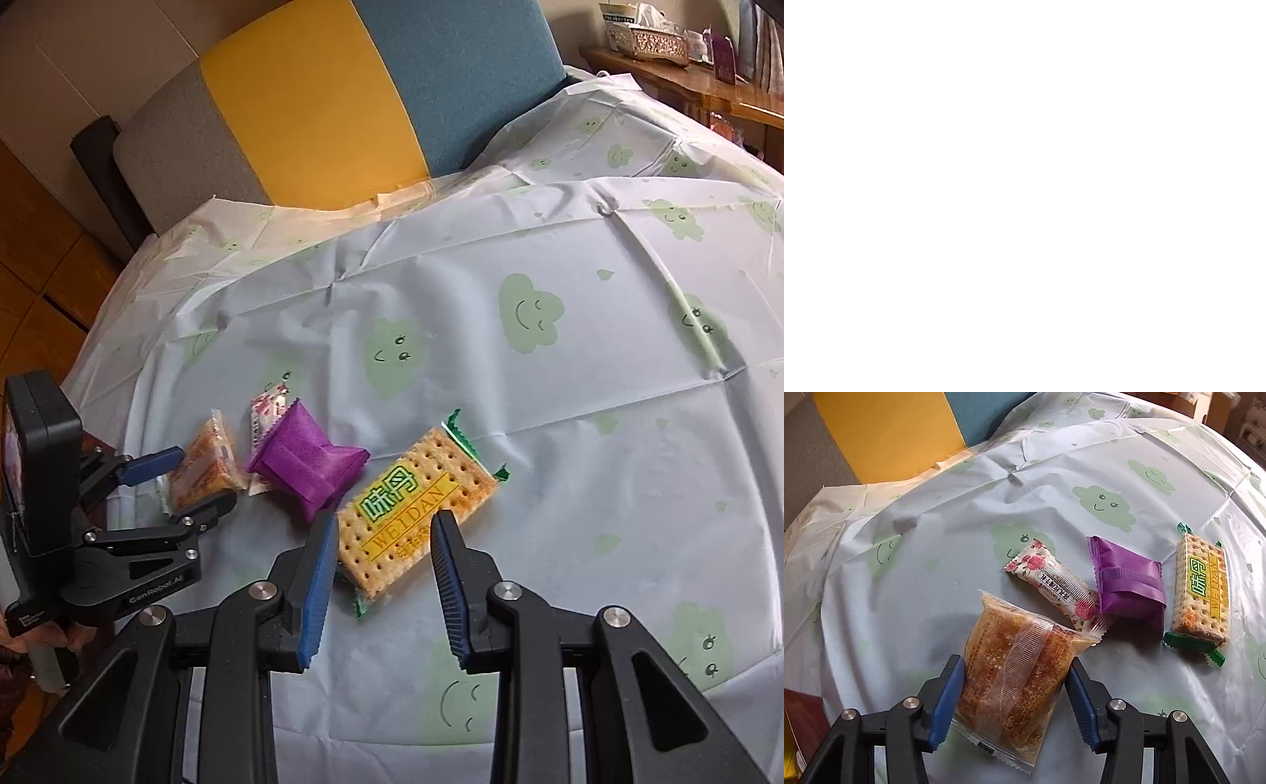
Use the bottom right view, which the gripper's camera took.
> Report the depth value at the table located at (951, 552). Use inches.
6.9 in.
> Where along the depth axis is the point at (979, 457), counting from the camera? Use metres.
0.245 m.
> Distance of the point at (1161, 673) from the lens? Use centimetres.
11.7 cm.
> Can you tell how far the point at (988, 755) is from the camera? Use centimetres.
10.3 cm.
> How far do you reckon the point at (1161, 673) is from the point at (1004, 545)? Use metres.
0.149 m.
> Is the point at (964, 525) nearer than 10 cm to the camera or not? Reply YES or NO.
NO.
